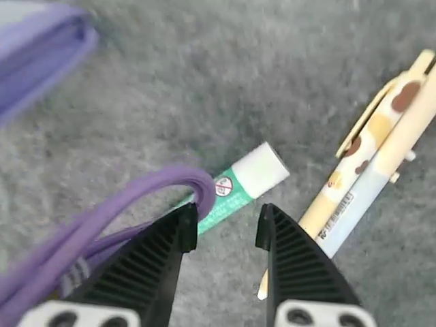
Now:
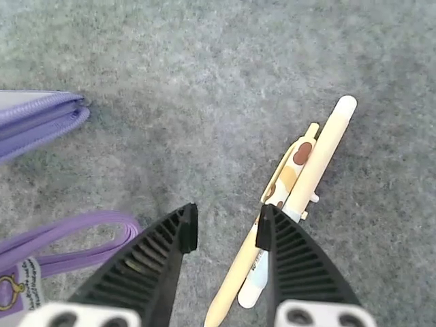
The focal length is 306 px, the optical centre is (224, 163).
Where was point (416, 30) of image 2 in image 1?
out of view
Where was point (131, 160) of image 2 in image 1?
[161, 96]
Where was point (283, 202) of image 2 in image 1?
[368, 161]
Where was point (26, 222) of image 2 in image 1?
[38, 173]
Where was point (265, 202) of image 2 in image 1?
[341, 160]
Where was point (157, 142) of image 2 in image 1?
[196, 71]
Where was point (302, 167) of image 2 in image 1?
[401, 114]
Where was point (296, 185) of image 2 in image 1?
[388, 139]
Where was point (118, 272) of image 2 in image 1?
on the gripper
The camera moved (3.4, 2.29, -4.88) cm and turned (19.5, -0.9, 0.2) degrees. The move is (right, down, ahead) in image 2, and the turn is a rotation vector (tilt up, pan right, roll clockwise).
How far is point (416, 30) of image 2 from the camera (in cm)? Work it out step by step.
Match in image 1: out of view, so can't triangulate
Estimated depth ≈ 19.9 cm
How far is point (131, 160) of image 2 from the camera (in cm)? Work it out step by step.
Match in image 1: (161, 96)
Lens distortion: small
With the camera's turn undone = (161, 96) rotated by (-19.5, 0.9, -0.2) degrees = (167, 202)
Shift in y = 202 - 160 = 42 px
Pixels from centre = 202 - 163 = 39 px
Depth = (focal length · move down - pixels from centre · move ahead) / shift = (306 · 2.29 - 39 · (-4.88)) / 42 = (700.74 - (-190.32)) / 42 = 891.06 / 42 = 21.2 cm
